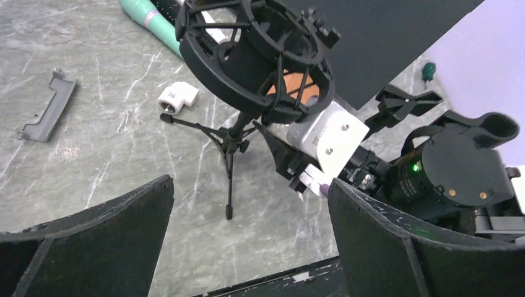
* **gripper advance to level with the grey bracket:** 195 mm.
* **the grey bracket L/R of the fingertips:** Left.
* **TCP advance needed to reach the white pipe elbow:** 253 mm.
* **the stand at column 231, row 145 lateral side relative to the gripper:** Left.
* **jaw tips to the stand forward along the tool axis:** 178 mm.
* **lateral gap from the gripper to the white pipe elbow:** 132 mm left.
